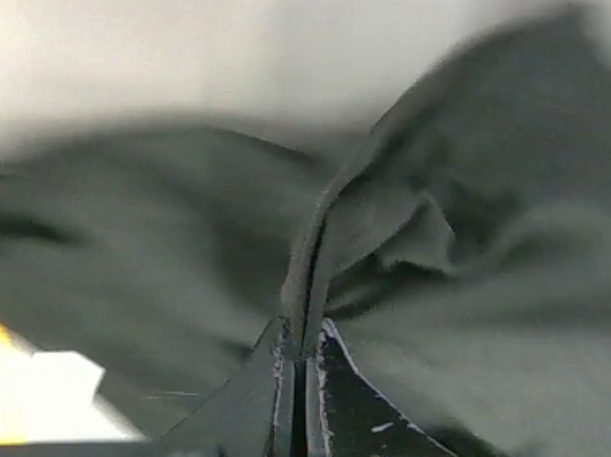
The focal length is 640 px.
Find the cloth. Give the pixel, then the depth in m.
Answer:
(502,283), 0.233 m

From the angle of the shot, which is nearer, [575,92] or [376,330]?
[575,92]

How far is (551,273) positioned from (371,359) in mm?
75

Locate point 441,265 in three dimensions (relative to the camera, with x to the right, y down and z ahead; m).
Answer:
(0.048, 0.013, 0.225)

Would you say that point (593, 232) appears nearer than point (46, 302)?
Yes

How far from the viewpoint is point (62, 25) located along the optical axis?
0.219 metres

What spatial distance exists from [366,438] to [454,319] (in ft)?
0.562

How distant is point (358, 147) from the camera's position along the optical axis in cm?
21.0

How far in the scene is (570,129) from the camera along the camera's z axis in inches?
7.91

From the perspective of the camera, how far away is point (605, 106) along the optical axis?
197mm

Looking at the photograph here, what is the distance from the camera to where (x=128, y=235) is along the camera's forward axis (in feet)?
0.784

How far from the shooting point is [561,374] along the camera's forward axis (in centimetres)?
24.8

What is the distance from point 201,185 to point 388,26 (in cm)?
8.2

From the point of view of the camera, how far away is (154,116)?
22.8 cm

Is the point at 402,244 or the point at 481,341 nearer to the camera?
the point at 402,244

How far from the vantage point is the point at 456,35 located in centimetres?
19.9

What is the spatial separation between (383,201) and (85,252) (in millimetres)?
117

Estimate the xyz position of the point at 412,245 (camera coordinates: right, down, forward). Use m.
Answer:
(0.036, 0.006, 0.218)
